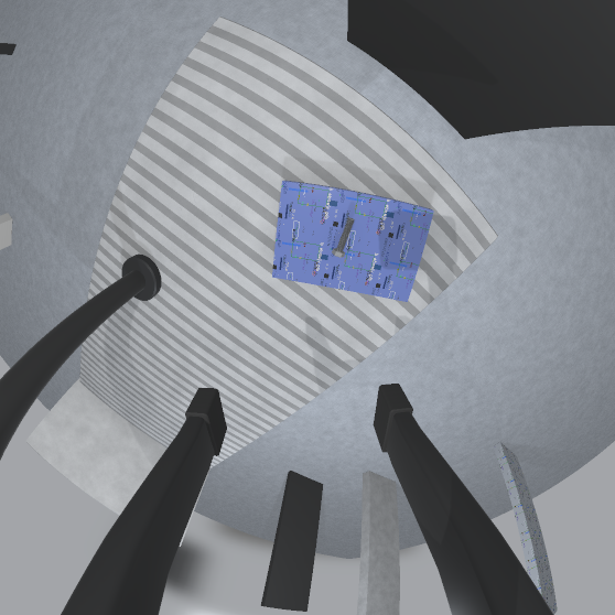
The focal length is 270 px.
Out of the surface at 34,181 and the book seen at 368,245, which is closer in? the book seen at 368,245
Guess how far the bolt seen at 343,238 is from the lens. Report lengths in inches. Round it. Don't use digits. fourteen inches
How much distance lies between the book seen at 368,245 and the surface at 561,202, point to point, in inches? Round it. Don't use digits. forty-eight inches
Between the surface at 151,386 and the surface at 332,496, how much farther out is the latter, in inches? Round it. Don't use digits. sixty inches
